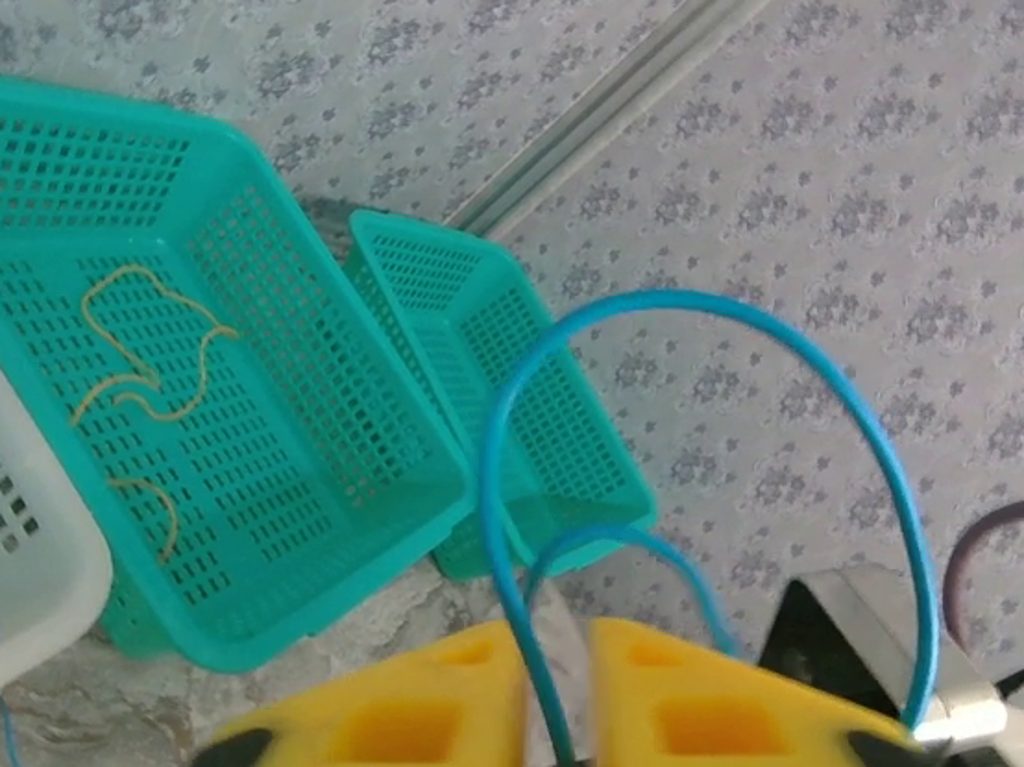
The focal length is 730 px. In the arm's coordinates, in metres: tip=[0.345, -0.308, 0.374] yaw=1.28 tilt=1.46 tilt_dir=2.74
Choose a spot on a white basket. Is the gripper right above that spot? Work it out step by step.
White basket: pixel (26, 549)
Going straight down, the gripper lands: below the image
Error right in the image ≈ -0.048 m
Error up in the image ≈ 0.152 m
Image right, in the arm's axes = (cos(yaw), sin(yaw)) = (cos(1.28), sin(1.28)) = (0.287, 0.958)
Image up, in the arm's axes = (-sin(yaw), cos(yaw)) = (-0.958, 0.287)
Move = error right × image right + error up × image up = -0.048 × (0.287, 0.958) + 0.152 × (-0.958, 0.287) = (-0.159, -0.002) m
Target = tip + move = (0.345, -0.308) + (-0.159, -0.002) = (0.186, -0.310) m
Distance to move = √((-0.159)² + (-0.002)²) = 0.159 m
Lined up (within 0.02 m)? 0.159 ≥ 0.02, so no
